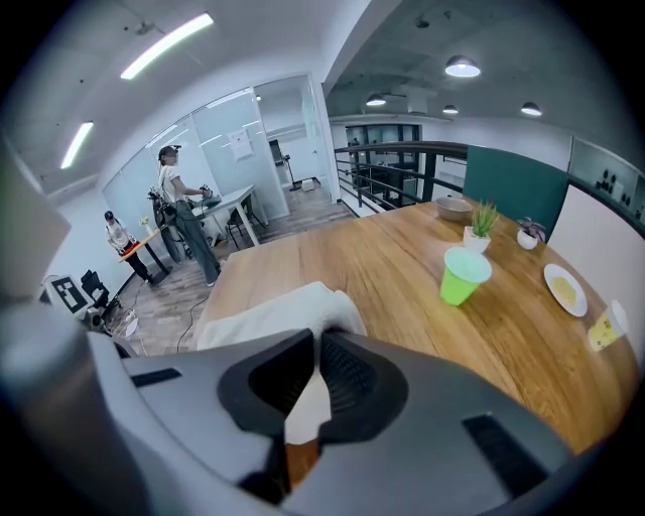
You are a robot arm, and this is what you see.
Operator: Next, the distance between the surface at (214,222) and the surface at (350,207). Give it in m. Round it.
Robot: 2.5 meters
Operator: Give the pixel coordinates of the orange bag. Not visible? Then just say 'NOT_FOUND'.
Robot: NOT_FOUND
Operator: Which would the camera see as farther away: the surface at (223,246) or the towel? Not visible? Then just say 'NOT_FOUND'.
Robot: the surface at (223,246)
